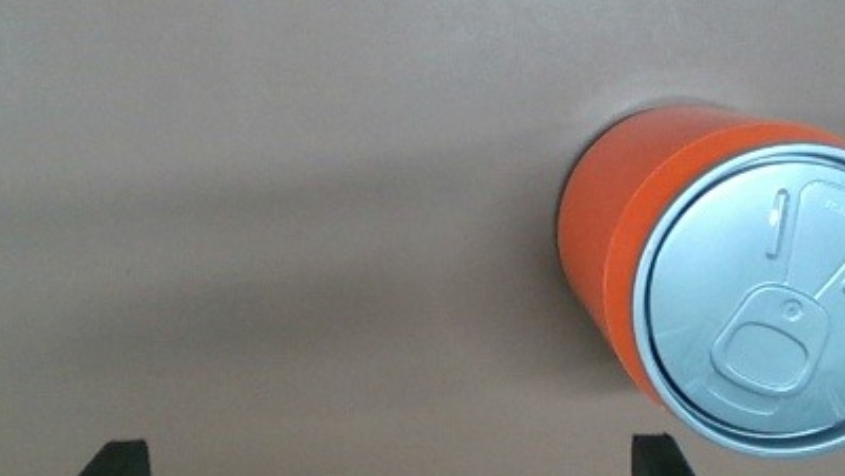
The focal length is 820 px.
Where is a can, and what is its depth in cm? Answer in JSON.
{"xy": [759, 269], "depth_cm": 41.6}
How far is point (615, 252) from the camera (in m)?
0.447
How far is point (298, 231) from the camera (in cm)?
61.6
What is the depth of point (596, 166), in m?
0.557
